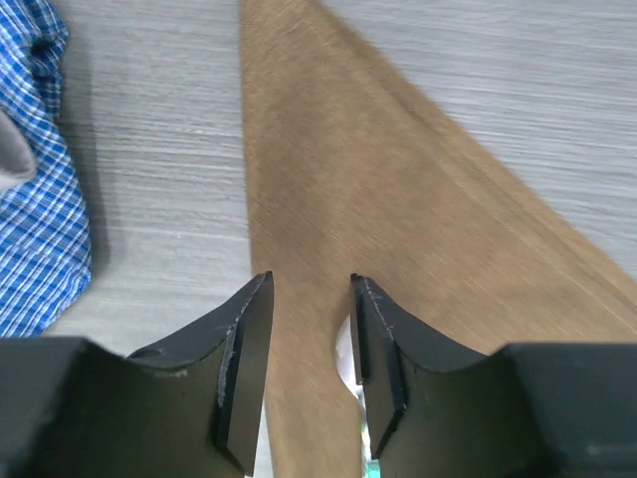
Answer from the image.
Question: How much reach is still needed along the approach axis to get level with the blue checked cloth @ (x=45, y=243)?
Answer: 3.3 cm.

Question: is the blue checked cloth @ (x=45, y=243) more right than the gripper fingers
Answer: No.

